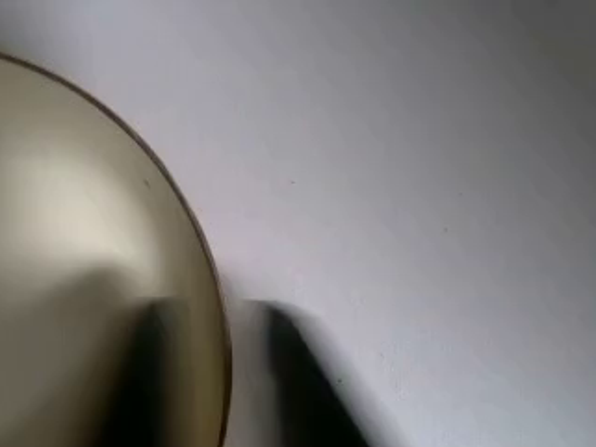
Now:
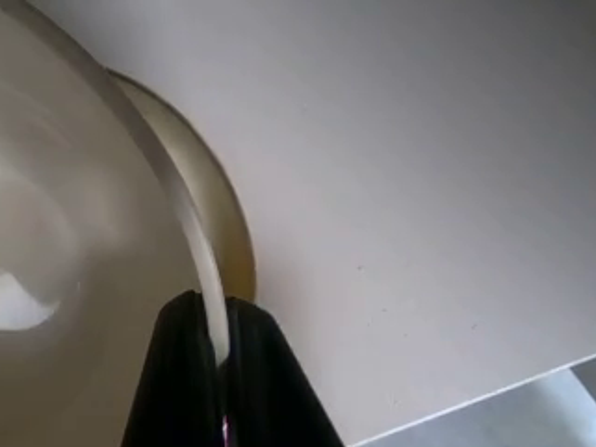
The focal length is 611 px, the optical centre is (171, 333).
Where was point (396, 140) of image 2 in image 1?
[387, 229]
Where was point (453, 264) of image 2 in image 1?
[442, 387]
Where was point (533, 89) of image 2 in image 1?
[541, 200]
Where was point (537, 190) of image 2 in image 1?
[539, 313]
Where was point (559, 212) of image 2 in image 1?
[562, 343]
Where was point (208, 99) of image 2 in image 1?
[170, 140]
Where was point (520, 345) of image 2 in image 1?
out of view
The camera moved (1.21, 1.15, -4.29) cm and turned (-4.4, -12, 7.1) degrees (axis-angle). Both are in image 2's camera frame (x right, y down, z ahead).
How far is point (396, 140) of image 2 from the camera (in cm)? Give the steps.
Same point in image 1: (387, 229)
Lens distortion: small
Without the rotation = (387, 229) rotated by (4.4, 12, -7.1) degrees = (530, 128)
Shift in x = 530 - 396 = 134 px
Pixels from centre = 530 - 171 = 359 px
Depth = (focal length * move right - pixels from centre * move ahead) / shift = (611 * 1.21 - 359 * (-4.29)) / 134 = (739.31 - (-1540.11)) / 134 = 2279.42 / 134 = 17.0 cm
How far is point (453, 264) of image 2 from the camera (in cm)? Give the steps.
Same point in image 1: (442, 387)
Lens distortion: small
Without the rotation = (442, 387) rotated by (4.4, 12, -7.1) degrees = (615, 297)
Shift in x = 615 - 453 = 162 px
Pixels from centre = 615 - 171 = 444 px
Depth = (focal length * move right - pixels from centre * move ahead) / shift = (611 * 1.21 - 444 * (-4.29)) / 162 = (739.31 - (-1904.76)) / 162 = 2644.07 / 162 = 16.3 cm
